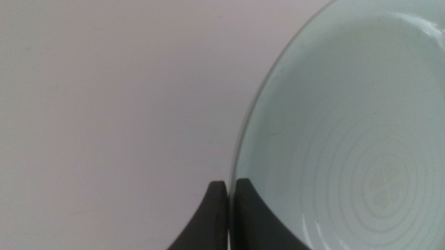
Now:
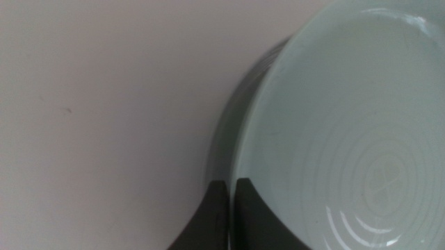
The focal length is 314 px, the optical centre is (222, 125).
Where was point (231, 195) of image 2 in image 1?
on the gripper
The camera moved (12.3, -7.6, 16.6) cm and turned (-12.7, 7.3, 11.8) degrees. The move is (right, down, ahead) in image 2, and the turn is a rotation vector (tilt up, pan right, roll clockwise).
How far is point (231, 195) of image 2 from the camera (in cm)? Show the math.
Match in image 1: it moves with the camera, so can't triangulate
Estimated depth ≈ 12.5 cm
